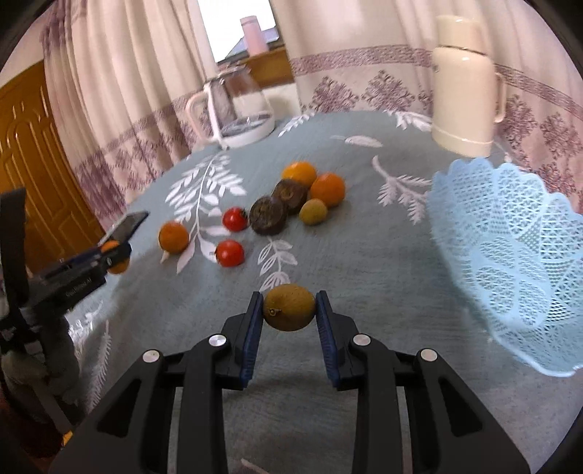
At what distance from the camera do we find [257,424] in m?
0.10

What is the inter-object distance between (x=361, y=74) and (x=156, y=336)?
671mm

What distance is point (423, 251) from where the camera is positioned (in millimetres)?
171

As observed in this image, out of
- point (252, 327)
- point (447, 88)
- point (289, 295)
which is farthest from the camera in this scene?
point (447, 88)

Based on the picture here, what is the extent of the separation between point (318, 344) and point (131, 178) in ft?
4.60

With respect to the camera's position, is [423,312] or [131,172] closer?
[423,312]

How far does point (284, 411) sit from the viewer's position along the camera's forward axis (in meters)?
0.11

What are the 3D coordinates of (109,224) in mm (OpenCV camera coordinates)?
(-1319, -117, 1245)

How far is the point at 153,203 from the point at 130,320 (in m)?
0.27

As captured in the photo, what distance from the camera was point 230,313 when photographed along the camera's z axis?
0.18 meters

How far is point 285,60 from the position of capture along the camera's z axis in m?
0.50

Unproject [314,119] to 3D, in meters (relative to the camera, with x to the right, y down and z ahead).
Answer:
(0.061, -0.297, 0.490)

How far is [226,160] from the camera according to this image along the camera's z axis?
426 millimetres

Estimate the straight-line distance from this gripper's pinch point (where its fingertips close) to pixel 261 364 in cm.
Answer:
5.4

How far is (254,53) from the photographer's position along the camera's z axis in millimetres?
517

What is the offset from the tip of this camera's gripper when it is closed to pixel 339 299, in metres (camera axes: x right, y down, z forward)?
(0.037, 0.008, 0.035)

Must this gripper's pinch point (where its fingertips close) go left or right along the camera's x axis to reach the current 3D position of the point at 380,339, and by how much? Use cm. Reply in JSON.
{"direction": "right", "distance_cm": 6.1}

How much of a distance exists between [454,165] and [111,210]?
1.76 meters

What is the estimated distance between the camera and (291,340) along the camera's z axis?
0.489 feet

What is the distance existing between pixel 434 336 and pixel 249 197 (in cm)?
26.7

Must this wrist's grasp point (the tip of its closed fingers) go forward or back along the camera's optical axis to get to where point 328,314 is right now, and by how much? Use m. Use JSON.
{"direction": "back", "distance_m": 0.034}

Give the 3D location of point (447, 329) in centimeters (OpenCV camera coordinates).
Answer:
(11.1, 6.3, 11.9)

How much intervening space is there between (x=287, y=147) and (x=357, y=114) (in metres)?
0.22

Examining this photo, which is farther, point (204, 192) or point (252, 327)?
point (204, 192)

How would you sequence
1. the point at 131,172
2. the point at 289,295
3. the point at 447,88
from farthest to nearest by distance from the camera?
1. the point at 131,172
2. the point at 447,88
3. the point at 289,295

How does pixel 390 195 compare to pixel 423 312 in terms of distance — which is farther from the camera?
pixel 390 195

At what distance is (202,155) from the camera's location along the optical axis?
50.0cm
